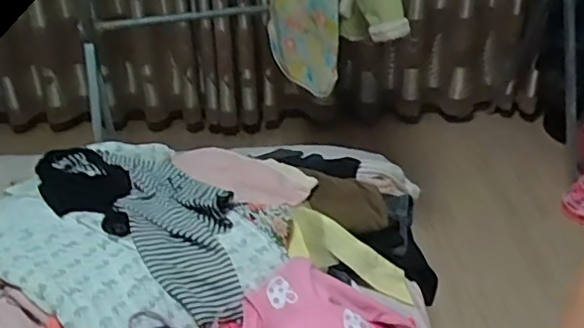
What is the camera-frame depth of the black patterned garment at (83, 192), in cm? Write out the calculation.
Opposite edges: (38, 162), (129, 194)
Physical size across the view ≈ 14.9 cm
Size in the image = √((129 − 38)² + (194 − 162)²) = 96 px
Focal length ≈ 610 px
Depth = focal length × physical size / size in the image = 610 × 14.9 / 96 = 94.7 cm
